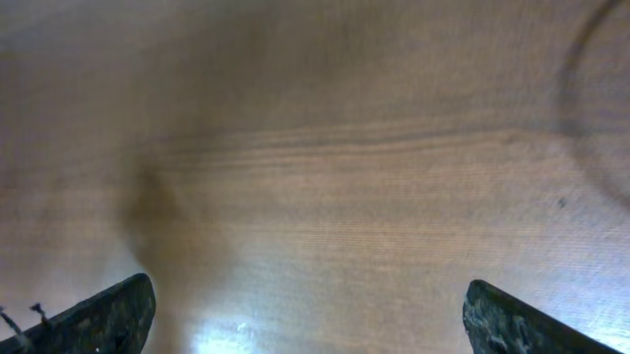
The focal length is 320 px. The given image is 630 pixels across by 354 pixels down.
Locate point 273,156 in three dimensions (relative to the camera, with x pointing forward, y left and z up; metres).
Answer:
(0.335, 0.041, 0.020)

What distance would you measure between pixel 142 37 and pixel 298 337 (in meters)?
0.418

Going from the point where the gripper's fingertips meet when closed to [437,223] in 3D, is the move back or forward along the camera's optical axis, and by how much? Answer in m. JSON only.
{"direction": "forward", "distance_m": 0.174}

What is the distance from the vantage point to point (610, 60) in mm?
222

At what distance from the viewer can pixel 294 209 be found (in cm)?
32.5

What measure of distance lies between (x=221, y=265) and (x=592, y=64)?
37.9 centimetres

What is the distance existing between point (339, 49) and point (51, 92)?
48.6 centimetres

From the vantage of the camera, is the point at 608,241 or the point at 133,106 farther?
the point at 133,106

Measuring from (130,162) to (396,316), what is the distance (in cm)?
37.8

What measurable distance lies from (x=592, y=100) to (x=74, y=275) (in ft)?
2.137

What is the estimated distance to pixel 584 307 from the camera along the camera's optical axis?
0.228 metres

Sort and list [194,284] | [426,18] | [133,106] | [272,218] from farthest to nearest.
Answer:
[133,106]
[194,284]
[272,218]
[426,18]

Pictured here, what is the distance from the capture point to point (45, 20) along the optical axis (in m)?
0.512

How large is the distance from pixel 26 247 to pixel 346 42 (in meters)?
0.620

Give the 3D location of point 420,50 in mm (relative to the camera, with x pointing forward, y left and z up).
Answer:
(274, -93, 108)

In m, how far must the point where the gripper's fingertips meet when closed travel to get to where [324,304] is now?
0.235

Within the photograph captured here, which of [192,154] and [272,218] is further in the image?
[192,154]

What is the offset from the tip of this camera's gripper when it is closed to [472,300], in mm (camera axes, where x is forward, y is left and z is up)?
(-3, -46, -1)

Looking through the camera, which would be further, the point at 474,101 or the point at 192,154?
the point at 192,154

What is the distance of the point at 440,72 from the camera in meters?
0.267

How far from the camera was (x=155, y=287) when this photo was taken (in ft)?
1.343

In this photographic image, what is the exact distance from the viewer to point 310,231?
317 mm

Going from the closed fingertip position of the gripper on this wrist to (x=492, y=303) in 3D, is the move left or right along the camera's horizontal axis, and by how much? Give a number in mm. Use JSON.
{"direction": "right", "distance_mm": 46}

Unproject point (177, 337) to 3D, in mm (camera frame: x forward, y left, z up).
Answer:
(393, 167, -201)

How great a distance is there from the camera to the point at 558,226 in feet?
0.768

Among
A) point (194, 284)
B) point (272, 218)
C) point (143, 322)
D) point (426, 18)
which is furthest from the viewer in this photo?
point (194, 284)

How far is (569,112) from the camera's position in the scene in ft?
0.758
